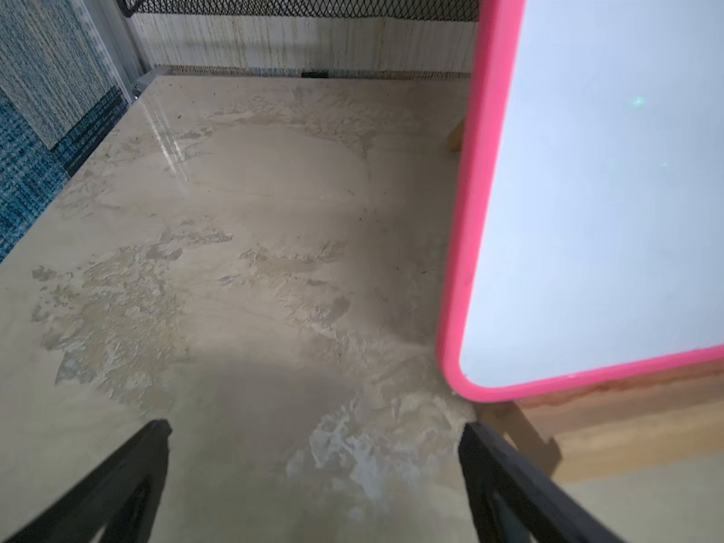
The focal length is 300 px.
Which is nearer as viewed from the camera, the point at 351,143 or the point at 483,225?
the point at 483,225

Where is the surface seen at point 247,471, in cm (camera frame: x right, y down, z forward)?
(-5.4, 8.7, 13.7)

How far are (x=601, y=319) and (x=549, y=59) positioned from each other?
0.08 m

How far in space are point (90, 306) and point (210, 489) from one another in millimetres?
133

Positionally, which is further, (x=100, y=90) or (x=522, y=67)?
(x=100, y=90)

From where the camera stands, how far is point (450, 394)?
0.545ft

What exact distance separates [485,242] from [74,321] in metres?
0.23

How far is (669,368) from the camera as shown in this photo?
12.0 cm

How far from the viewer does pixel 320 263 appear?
0.20m

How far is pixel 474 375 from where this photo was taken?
0.11 metres

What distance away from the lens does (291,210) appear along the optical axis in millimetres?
230

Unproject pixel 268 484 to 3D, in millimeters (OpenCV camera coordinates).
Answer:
(-43, 90, 135)

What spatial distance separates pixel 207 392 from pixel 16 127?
1.008 ft

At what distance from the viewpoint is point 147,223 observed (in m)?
0.21

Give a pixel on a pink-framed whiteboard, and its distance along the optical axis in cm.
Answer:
(605, 211), 8.9 cm

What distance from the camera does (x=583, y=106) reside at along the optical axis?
0.07 m

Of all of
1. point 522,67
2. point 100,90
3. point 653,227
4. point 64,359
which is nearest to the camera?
point 522,67

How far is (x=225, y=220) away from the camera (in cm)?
22.0
